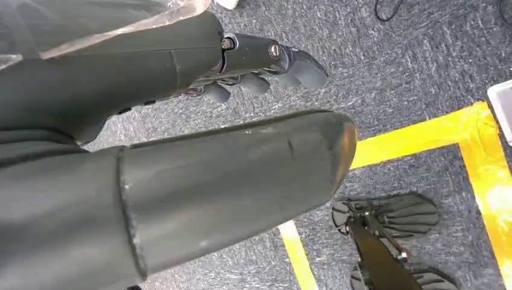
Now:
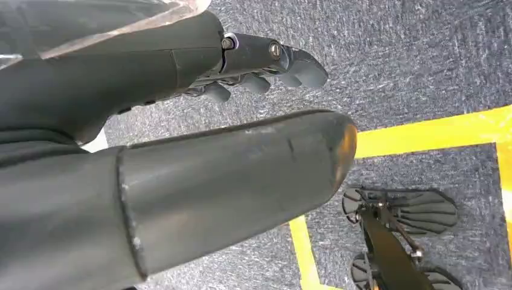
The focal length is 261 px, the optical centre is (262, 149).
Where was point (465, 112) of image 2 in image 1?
[427, 119]
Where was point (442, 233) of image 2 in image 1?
[428, 233]
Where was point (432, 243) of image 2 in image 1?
[420, 244]
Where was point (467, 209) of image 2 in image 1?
[445, 207]
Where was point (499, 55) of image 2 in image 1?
[445, 67]
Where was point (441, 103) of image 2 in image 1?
[405, 112]
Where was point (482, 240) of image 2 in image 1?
[464, 234]
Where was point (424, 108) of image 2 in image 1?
[392, 119]
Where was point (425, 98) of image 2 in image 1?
[391, 110]
